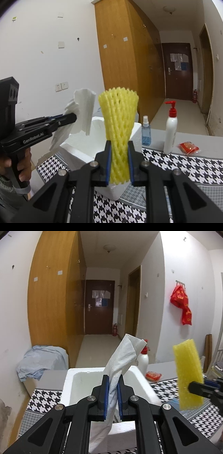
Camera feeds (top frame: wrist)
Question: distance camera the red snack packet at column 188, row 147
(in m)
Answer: ~0.303 m

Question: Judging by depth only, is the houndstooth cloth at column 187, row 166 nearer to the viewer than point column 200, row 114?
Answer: yes

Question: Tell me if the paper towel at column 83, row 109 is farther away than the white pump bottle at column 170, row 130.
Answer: no

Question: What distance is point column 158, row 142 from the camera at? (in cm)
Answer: ~41.5 cm

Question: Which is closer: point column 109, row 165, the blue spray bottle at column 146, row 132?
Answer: point column 109, row 165

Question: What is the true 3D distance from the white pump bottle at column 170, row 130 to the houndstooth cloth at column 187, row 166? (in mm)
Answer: ~150 mm

